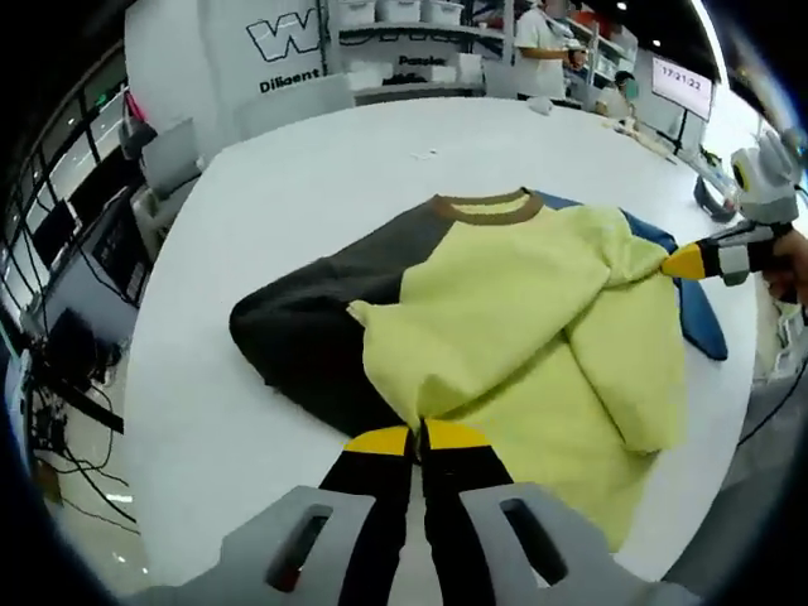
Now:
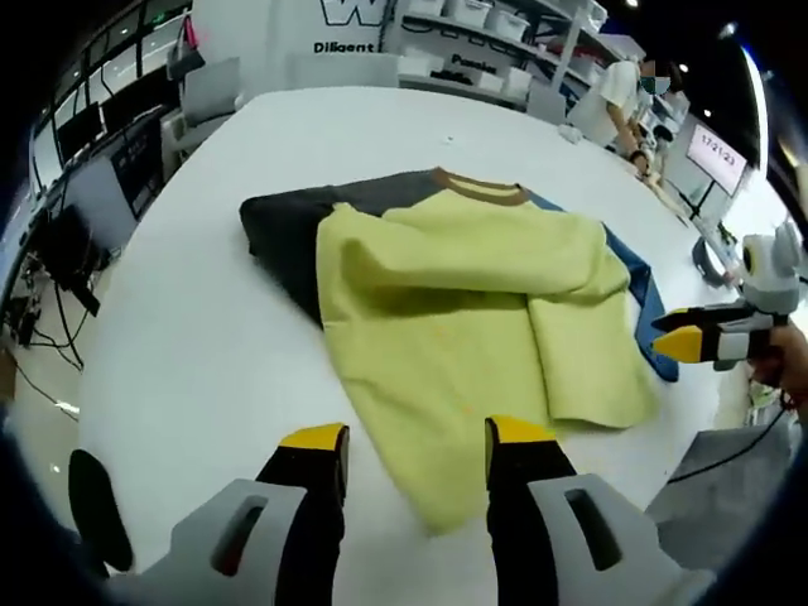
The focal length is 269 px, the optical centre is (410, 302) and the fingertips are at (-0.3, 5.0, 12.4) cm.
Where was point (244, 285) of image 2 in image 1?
[267, 418]
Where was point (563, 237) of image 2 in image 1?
[588, 238]
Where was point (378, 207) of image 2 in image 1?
[392, 275]
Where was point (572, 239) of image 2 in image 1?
[597, 236]
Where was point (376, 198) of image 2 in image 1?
[386, 263]
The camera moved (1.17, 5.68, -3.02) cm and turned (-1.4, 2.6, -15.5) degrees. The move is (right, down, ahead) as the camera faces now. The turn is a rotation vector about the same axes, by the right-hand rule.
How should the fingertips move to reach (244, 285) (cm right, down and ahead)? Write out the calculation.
Match in image 1: (267, 418)
Lens distortion: too large to triangulate
Depth ≈ 17.9 cm
Right of the camera ≈ -12.8 cm
Down from the camera ≈ -1.3 cm
Offset = (right, down, depth) - fingertips = (-12.8, -1.3, 17.9) - (-0.3, 5.0, 12.4) = (-12.5, -6.3, 5.5) cm
Between the fingers? no
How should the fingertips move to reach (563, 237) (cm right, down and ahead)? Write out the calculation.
Match in image 1: (588, 238)
Lens distortion: too large to triangulate
Depth ≈ 25.3 cm
Right of the camera ≈ 16.8 cm
Down from the camera ≈ -7.1 cm
Offset = (right, down, depth) - fingertips = (16.8, -7.1, 25.3) - (-0.3, 5.0, 12.4) = (17.1, -12.1, 12.9) cm
Between the fingers? no
